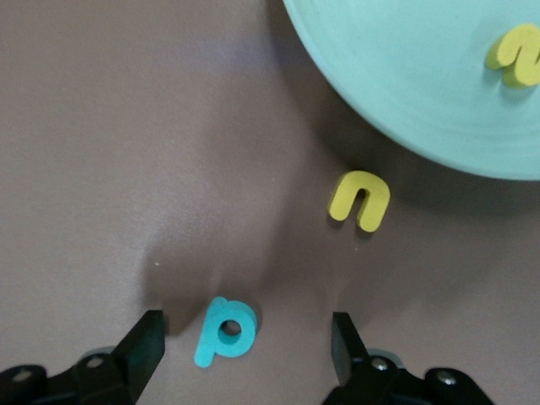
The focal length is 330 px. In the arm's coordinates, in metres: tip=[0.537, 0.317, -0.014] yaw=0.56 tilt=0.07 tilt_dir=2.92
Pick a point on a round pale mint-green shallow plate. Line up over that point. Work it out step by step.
Round pale mint-green shallow plate: pixel (403, 59)
Spot straight below the gripper: (250, 322)
Error right in the picture ~ 0.070 m
Error up in the picture ~ 0.121 m
Picture right, in the arm's axes = (cos(yaw), sin(yaw)) = (cos(0.56), sin(0.56)) = (0.847, 0.531)
Picture up, in the arm's axes = (-sin(yaw), cos(yaw)) = (-0.531, 0.847)
Move = error right * picture right + error up * picture up = 0.070 * (0.847, 0.531) + 0.121 * (-0.531, 0.847) = (-0.005, 0.140) m
New position = tip + move = (0.537, 0.317) + (-0.005, 0.140) = (0.532, 0.457) m
Distance to move = sqrt((-0.005)**2 + 0.140**2) = 0.140 m
Lined up already (within 0.02 m)? 0.140 >= 0.02, so no
